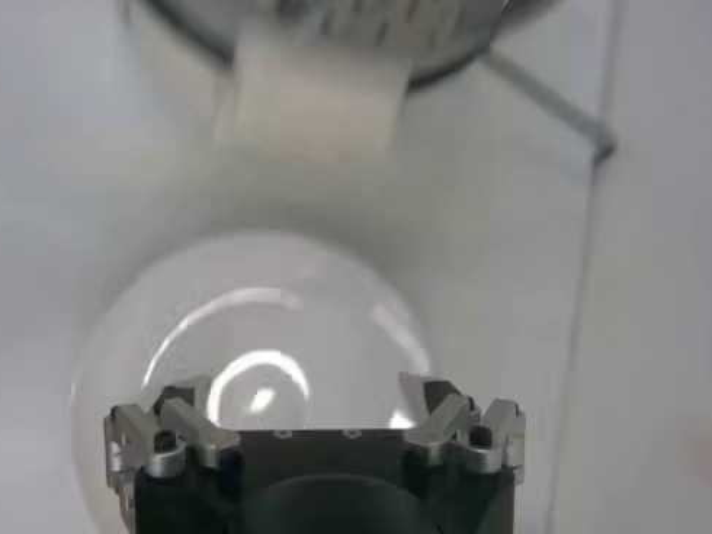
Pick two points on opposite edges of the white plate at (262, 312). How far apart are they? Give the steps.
True size ≈ 28.7 cm
Opposite edges: (73, 420), (399, 298)
Size in pixels = √((399 - 73)² + (420 - 298)²) = 348 px
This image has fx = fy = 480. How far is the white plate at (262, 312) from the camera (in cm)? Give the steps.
Distance from the camera = focal length × true size / size in pixels = 480 × 28.7 / 348 = 39.6 cm
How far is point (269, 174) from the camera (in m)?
0.41
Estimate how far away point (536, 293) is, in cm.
46.2
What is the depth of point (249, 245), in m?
0.40
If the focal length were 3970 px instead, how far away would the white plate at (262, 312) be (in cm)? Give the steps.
Distance from the camera = focal length × true size / size in pixels = 3970 × 28.7 / 348 = 327.4 cm
